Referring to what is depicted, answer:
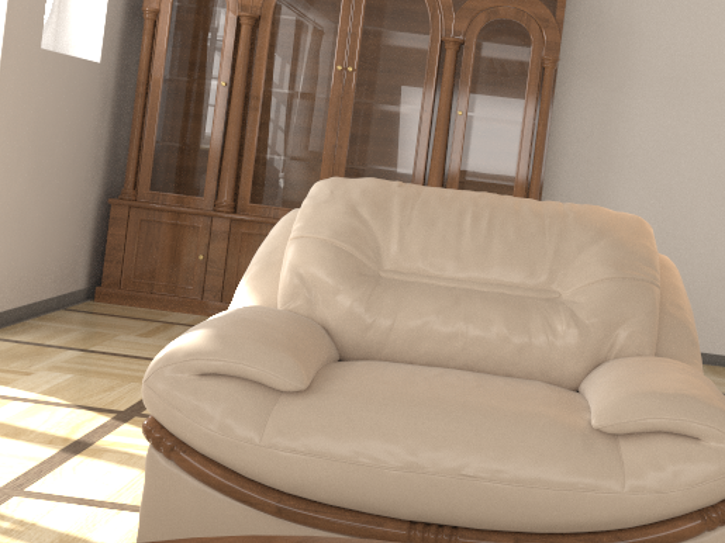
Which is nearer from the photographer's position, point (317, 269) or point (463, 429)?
point (463, 429)

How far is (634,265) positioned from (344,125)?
3.59 m

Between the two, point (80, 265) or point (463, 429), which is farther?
point (80, 265)

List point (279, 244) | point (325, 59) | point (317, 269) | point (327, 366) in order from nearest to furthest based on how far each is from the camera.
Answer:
1. point (327, 366)
2. point (317, 269)
3. point (279, 244)
4. point (325, 59)

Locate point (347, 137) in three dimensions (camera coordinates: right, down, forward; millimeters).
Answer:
(-81, -709, 6586)

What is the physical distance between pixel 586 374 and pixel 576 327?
13 cm

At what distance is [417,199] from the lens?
131 inches

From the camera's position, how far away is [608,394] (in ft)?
8.80

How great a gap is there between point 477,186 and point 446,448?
4020 mm

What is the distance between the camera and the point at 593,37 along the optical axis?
694 cm

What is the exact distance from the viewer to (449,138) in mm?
6591

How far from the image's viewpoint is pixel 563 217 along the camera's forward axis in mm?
3284

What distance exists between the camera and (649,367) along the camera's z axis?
2.82 metres

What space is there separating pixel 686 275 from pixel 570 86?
1258 millimetres

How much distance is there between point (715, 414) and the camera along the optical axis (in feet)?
8.46

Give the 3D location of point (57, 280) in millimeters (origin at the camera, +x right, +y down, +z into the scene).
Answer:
(-1501, 37, 6360)

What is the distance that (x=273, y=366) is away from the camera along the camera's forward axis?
2687mm

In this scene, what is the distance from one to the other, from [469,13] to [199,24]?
144cm

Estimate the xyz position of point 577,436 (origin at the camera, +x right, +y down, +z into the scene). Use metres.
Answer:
(0.45, 0.35, 2.63)

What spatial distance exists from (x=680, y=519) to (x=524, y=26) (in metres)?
4.24

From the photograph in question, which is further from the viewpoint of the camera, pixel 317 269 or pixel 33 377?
pixel 33 377

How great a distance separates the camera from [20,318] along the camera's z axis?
19.5 ft

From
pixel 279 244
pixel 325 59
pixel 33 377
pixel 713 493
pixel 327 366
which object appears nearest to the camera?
pixel 713 493
